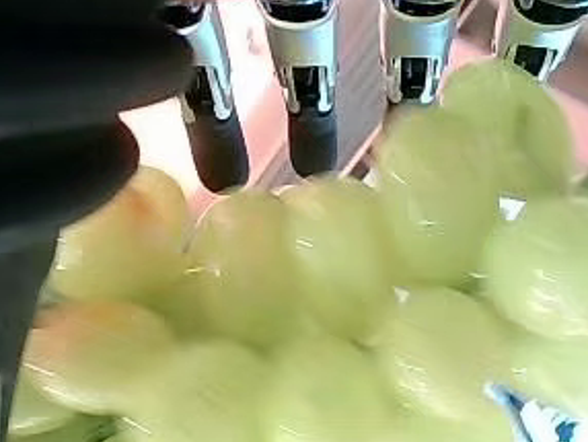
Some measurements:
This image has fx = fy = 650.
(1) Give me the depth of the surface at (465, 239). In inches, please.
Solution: 3.9 inches
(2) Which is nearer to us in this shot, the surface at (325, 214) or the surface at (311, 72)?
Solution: the surface at (325, 214)
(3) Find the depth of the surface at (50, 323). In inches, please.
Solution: 4.5 inches
